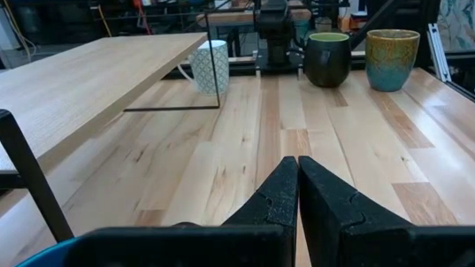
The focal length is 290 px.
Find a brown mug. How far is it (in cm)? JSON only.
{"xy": [392, 59], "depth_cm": 57.5}
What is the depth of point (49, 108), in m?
0.236
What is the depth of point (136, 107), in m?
0.619
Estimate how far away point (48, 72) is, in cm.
33.6
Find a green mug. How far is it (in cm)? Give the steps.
Position in the image: (327, 59)
Opposite edges: (303, 59), (350, 59)
Size in pixels = 350 - 303 = 47 px
Real size ≈ 10.4 cm
Depth = focal length · real size / size in pixels = 290 · 10.4 / 47 = 64.2 cm
